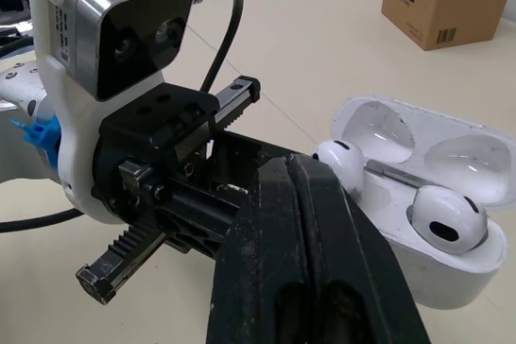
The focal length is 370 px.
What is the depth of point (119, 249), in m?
0.13
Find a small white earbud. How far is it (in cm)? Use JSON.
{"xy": [443, 215], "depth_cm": 9.3}
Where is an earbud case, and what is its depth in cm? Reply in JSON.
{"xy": [462, 156], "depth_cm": 11.5}
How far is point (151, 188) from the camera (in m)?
0.13
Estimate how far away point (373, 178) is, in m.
0.12
